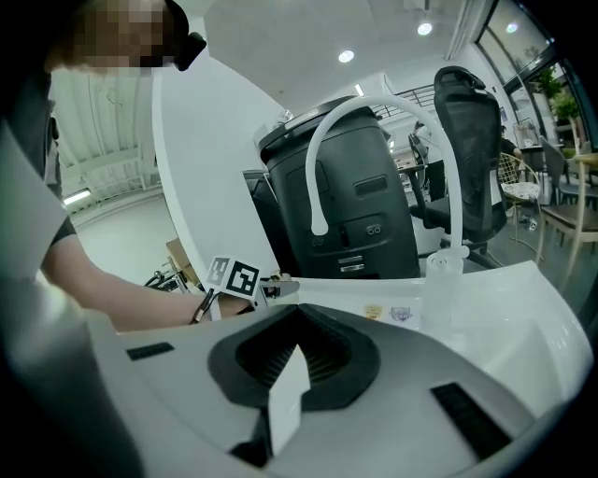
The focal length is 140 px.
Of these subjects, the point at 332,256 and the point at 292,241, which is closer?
the point at 332,256

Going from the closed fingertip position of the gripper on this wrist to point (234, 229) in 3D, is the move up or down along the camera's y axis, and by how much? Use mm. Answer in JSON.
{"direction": "up", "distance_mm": 74}

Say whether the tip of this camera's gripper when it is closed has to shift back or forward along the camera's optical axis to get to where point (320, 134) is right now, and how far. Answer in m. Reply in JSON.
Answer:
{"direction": "forward", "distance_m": 0.073}

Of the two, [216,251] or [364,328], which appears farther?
[216,251]

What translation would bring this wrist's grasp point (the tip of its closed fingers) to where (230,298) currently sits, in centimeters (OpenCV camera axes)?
(-11.4, 5.6, 11.4)

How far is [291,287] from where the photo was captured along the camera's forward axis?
1.062 ft

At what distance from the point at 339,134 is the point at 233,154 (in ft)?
1.283

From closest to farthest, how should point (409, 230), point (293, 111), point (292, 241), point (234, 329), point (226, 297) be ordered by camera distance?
point (234, 329), point (226, 297), point (409, 230), point (292, 241), point (293, 111)

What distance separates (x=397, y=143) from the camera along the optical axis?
368.0 cm

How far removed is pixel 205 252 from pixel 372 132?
2.228ft

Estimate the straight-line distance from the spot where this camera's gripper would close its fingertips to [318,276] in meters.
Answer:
0.581

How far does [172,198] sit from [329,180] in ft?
1.736

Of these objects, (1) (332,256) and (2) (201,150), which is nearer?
(2) (201,150)

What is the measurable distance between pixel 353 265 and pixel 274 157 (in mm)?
578

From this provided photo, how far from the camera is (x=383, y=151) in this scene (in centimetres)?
42.8

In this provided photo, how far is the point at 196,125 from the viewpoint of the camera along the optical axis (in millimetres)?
328

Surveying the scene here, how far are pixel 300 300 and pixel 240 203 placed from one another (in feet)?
1.182

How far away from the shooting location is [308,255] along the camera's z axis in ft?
2.120

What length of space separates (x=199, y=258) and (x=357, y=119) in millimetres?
687

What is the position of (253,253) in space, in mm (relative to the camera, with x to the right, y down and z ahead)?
(-156, 59, 464)

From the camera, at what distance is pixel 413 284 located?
0.801 ft

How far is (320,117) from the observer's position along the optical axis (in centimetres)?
39.6

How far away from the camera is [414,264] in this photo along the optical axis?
520mm

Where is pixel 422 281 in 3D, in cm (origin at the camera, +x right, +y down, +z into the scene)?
(26.1, 9.6, 23.5)

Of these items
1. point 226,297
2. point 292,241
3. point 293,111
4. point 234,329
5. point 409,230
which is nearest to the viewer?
point 234,329

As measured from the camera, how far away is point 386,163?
1.420ft

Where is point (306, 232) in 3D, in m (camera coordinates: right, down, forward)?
(0.032, -0.014, 0.611)
